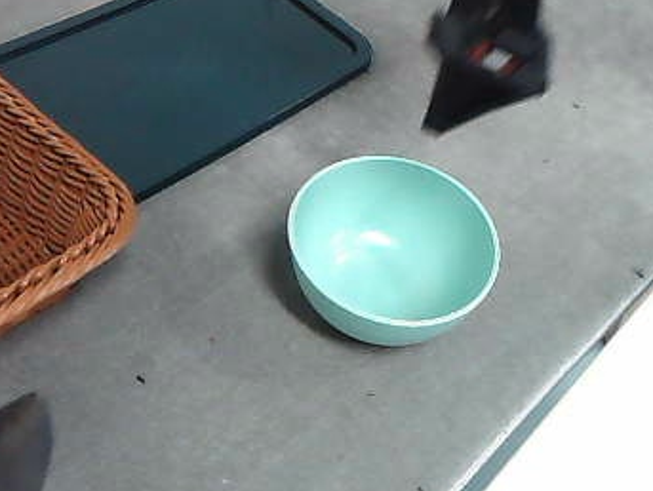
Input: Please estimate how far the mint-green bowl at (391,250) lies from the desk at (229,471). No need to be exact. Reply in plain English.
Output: The actual distance between the mint-green bowl at (391,250) and the desk at (229,471) is close to 17 centimeters.
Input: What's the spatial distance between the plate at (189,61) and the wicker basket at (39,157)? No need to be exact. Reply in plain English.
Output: As the crow flies, the plate at (189,61) to the wicker basket at (39,157) is 17 centimeters.
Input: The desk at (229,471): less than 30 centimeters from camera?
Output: No
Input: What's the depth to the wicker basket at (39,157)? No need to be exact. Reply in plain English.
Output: By my estimate, the wicker basket at (39,157) is 48 centimeters from the camera.
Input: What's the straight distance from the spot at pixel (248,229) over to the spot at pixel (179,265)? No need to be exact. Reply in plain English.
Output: The spot at pixel (248,229) and the spot at pixel (179,265) sit about 5 centimeters from each other.
